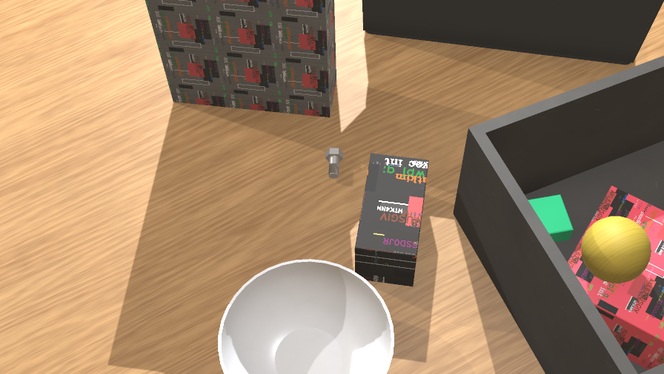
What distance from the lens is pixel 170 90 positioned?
113.4 centimetres

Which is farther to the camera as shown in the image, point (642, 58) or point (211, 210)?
point (642, 58)

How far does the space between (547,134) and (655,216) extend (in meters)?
0.143

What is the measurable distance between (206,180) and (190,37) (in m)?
0.171

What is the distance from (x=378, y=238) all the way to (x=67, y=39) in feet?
1.762

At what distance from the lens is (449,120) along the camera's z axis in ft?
3.704

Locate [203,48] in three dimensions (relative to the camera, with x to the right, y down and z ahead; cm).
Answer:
(-14.9, -16.0, 105.5)

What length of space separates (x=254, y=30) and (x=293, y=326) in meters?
0.329

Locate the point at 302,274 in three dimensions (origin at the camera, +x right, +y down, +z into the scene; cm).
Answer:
(-3.1, 9.3, 97.3)

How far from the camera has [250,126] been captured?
1131 millimetres

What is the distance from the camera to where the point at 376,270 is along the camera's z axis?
99.0 cm

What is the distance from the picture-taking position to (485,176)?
3.011 ft

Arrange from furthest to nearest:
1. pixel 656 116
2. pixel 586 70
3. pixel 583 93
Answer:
1. pixel 586 70
2. pixel 656 116
3. pixel 583 93

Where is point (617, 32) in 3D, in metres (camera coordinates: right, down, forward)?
(0.347, -0.188, 1.105)

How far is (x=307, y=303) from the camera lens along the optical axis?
0.986 meters

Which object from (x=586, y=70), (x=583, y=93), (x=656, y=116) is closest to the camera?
(x=583, y=93)

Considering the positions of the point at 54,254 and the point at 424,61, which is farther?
the point at 424,61

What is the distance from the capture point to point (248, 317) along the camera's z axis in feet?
3.157

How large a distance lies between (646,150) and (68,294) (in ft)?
2.288

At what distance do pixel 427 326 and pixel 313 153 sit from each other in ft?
0.856

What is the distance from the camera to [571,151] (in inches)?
40.33

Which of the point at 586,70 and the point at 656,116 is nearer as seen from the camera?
the point at 656,116

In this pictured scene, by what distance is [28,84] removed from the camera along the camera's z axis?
1174 millimetres
